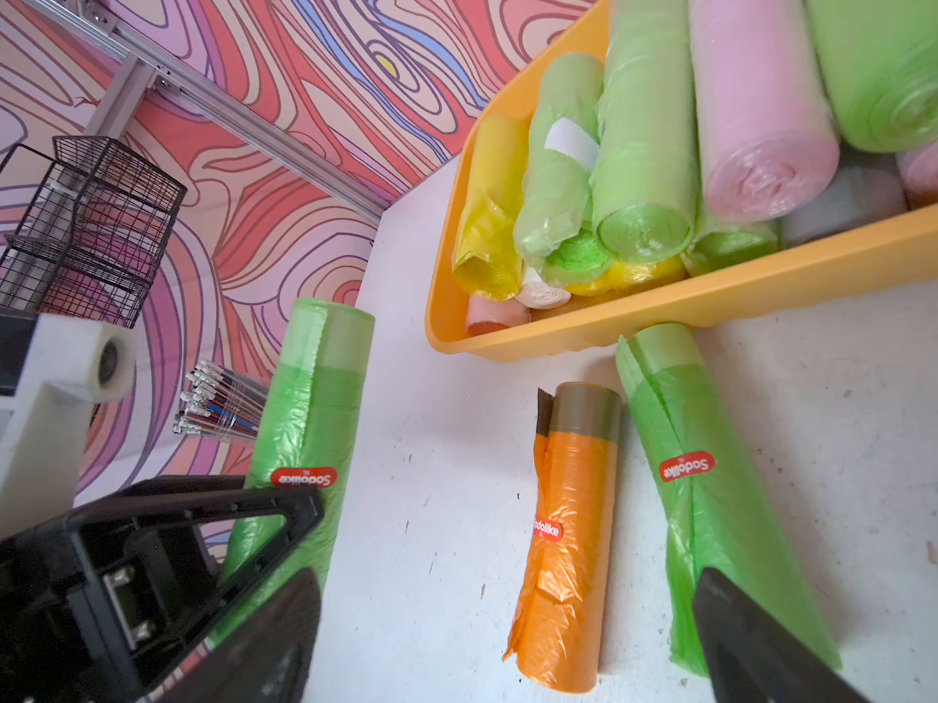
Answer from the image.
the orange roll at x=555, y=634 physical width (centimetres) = 4.3
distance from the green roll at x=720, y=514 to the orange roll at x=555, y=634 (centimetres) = 10.4
